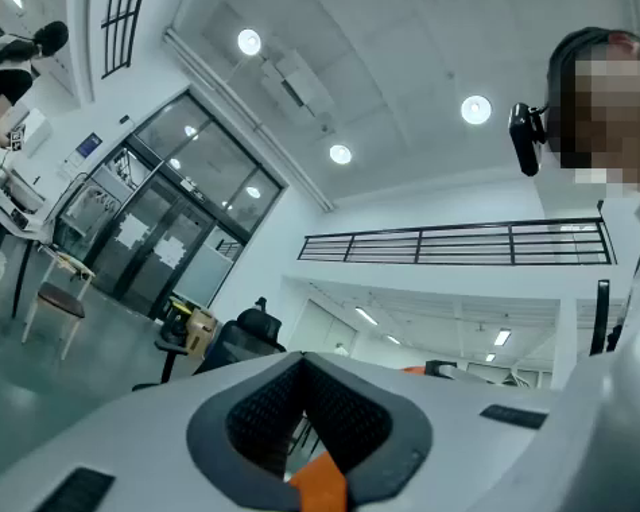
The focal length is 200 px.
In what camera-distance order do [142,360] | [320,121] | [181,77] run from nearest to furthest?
[142,360] < [181,77] < [320,121]

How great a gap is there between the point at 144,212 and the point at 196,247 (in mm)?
1190

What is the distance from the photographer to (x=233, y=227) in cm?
420.5

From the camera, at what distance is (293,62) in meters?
2.792

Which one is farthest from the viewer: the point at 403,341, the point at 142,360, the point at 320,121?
the point at 403,341

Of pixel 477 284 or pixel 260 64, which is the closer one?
pixel 477 284

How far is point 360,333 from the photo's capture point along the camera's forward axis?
7821 mm

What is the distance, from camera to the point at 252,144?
411.3 cm

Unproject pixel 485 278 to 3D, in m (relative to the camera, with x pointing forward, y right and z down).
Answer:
(2.308, 2.185, 0.313)

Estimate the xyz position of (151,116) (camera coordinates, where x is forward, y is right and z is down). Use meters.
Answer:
(2.728, -3.287, -2.740)

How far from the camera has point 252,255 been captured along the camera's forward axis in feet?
14.095

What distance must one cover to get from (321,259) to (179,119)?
4.400 m

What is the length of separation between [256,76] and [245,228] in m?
3.523

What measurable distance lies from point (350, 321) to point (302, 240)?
347.4 centimetres

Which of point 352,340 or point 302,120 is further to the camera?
point 352,340

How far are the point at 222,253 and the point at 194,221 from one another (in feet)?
3.063

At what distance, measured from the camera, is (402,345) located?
677.5 centimetres

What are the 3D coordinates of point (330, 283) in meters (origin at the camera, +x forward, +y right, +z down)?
(3.959, 0.212, 0.541)

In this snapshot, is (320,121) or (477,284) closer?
(477,284)

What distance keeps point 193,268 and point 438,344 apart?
6.612m

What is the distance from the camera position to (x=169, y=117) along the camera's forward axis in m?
3.020

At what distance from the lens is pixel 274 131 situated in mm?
4560

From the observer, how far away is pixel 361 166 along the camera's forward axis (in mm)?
5068
